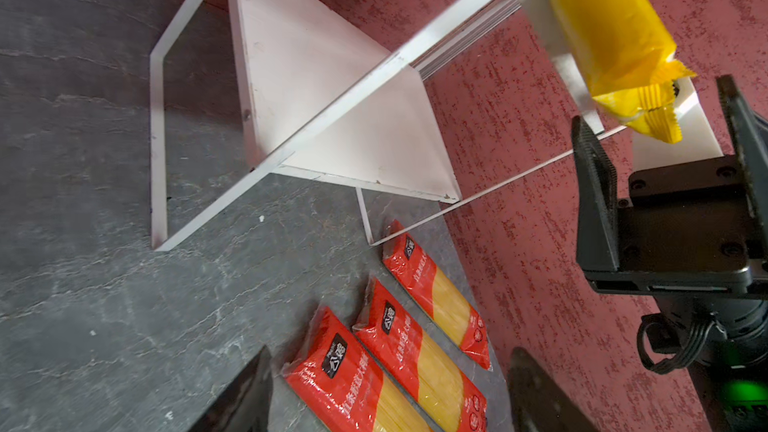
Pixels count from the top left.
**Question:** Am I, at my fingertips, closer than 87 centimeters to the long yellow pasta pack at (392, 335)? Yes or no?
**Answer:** yes

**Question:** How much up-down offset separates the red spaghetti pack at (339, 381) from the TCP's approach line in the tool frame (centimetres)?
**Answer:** 24.4 centimeters down

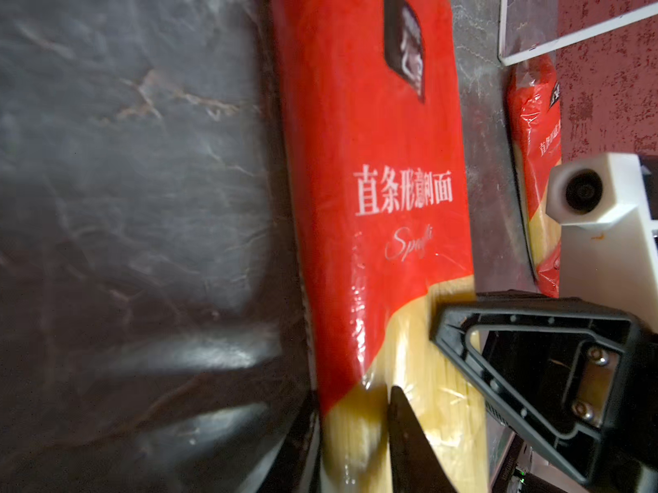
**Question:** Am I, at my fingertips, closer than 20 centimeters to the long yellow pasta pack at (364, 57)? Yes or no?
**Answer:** yes

